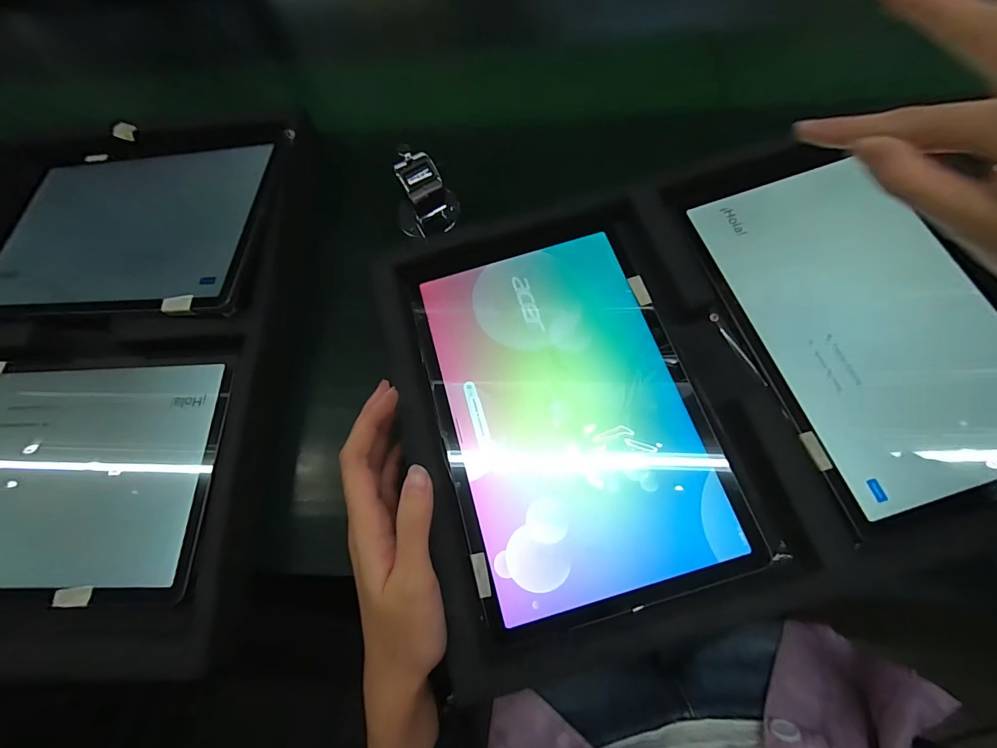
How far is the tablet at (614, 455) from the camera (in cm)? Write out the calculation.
Opposite edges: (533, 249), (638, 610)
Actual span: about 24.5 cm
Apparent span = sqrt((638 - 533)^2 + (610 - 249)^2) = 376 px
Focal length: about 420 px
Distance = focal length * actual span / apparent span = 420 * 24.5 / 376 = 27.4 cm
